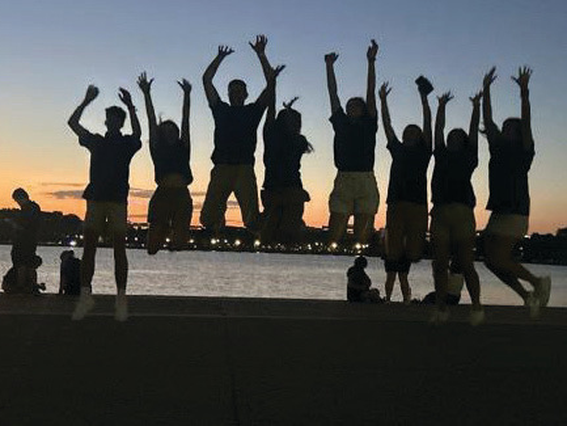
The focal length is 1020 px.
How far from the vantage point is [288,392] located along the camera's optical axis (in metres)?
6.64

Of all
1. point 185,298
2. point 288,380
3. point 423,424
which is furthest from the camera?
point 185,298

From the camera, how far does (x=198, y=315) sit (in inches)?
448

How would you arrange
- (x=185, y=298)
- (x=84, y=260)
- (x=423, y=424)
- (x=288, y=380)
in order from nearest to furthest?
(x=423, y=424)
(x=288, y=380)
(x=84, y=260)
(x=185, y=298)

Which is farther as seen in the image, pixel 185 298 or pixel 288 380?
pixel 185 298

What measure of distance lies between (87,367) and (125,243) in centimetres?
395

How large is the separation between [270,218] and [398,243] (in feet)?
5.30

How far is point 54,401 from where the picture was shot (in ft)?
20.4

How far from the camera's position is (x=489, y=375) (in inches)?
294

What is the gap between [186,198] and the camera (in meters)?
11.4

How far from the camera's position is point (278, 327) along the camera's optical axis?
10.2m

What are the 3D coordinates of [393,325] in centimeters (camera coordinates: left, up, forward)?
(-118, -121, 1093)

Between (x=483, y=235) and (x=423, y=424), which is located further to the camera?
(x=483, y=235)

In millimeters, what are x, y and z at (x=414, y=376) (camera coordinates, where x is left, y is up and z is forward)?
(-942, -1178, 7325)

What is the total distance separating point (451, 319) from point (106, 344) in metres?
5.03

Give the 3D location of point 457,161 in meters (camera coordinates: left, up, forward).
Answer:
(-1.94, 0.57, 11.32)

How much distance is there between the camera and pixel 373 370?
299 inches

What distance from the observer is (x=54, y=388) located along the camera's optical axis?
6.61m

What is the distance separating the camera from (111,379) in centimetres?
697

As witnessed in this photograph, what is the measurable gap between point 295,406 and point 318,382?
32.6 inches

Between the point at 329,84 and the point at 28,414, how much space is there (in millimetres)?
6424

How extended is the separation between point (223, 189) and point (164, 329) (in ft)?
7.38

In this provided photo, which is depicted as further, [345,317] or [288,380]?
[345,317]
